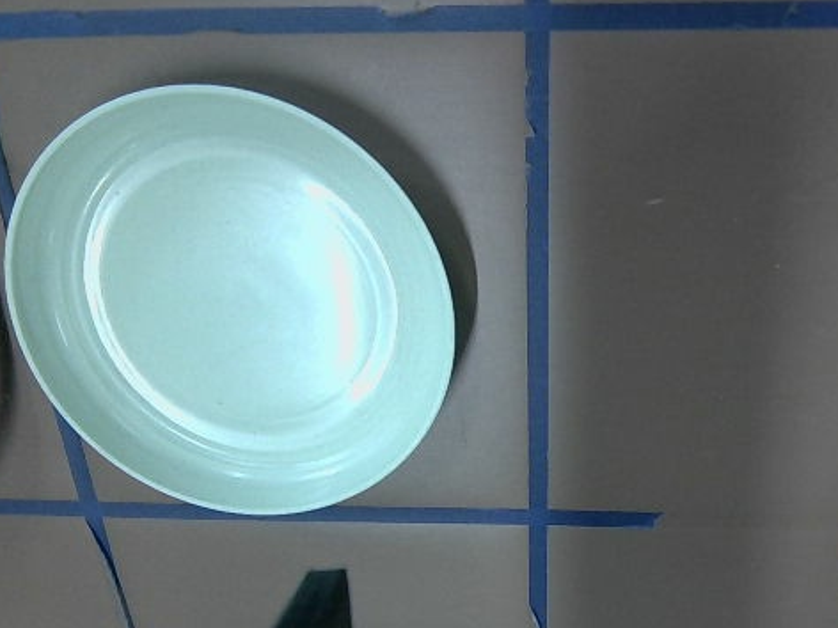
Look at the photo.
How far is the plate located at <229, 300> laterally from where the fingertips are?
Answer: left 16 centimetres
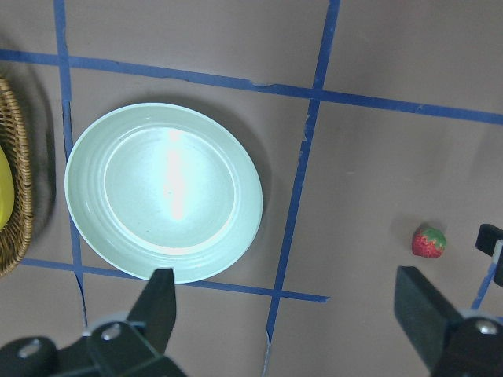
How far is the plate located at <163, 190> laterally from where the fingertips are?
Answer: left 11 centimetres
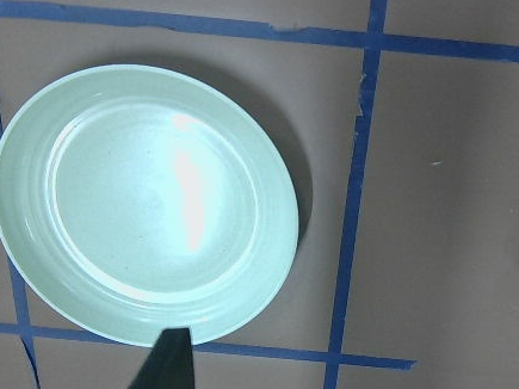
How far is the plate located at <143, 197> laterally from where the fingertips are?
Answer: left 13 centimetres
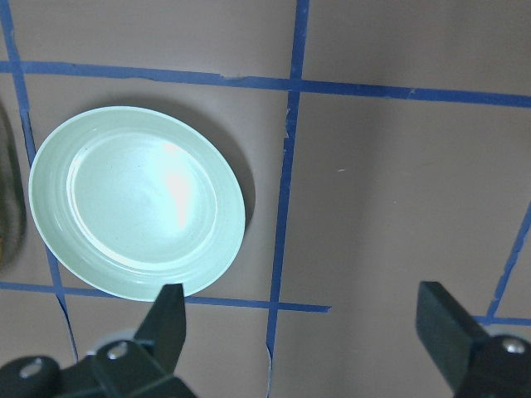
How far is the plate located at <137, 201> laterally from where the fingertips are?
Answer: left 14 centimetres
